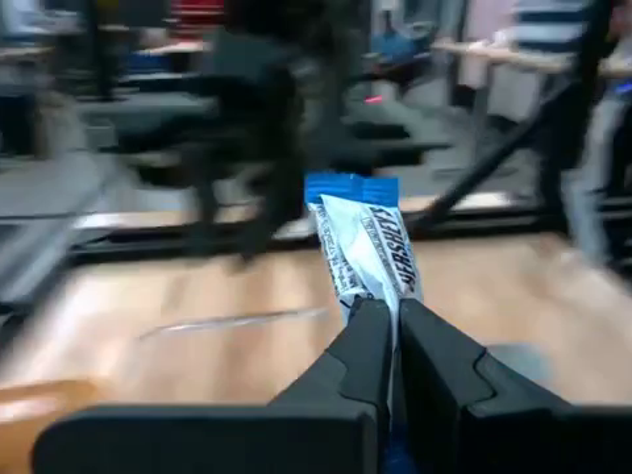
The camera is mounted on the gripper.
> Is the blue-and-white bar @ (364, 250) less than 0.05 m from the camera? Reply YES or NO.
NO
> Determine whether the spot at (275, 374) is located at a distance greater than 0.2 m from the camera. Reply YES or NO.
YES
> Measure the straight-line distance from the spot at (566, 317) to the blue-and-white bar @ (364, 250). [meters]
Somewhere around 0.463 m.
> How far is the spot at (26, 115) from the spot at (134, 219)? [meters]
About 4.124 m apart.
